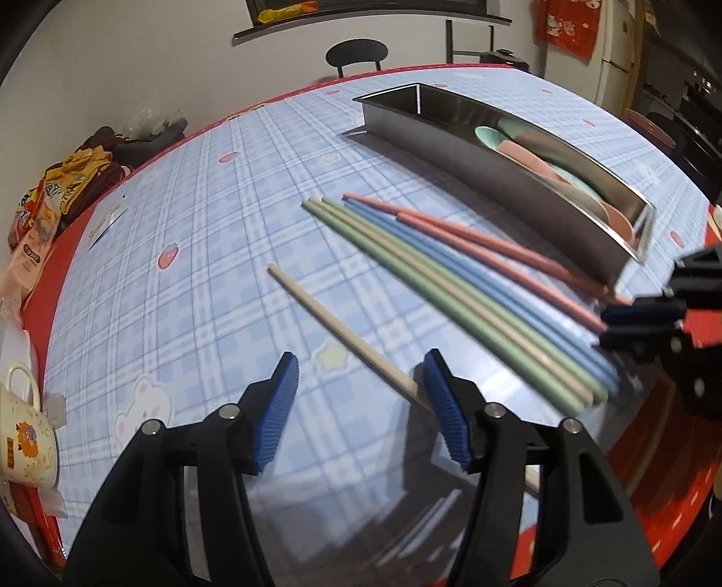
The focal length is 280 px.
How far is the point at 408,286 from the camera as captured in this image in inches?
5.94

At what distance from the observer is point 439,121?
0.875 ft

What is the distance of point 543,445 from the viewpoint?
6.0 centimetres

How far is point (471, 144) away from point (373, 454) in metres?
0.193

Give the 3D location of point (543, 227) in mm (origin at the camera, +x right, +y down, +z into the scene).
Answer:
(123, -41, 154)

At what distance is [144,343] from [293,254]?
0.421 ft

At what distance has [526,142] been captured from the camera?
19.4 cm

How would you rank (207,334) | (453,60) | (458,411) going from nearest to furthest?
1. (458,411)
2. (207,334)
3. (453,60)

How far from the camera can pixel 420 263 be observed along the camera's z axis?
6.05 inches

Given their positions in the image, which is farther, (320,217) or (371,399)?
(320,217)

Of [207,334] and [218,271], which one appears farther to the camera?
[218,271]

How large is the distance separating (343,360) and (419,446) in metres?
0.055

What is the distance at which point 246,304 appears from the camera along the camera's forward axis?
0.158 meters

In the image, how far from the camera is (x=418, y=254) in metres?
0.157

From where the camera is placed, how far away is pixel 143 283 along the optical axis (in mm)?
184

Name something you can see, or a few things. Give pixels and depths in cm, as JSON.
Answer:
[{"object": "black chair", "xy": [357, 54], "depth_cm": 79.3}, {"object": "single cream chopstick", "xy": [339, 330], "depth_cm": 14.1}]

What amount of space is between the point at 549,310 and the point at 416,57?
4.885 ft

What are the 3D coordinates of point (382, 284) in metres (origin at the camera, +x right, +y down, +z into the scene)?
(0.012, -0.003, 0.154)
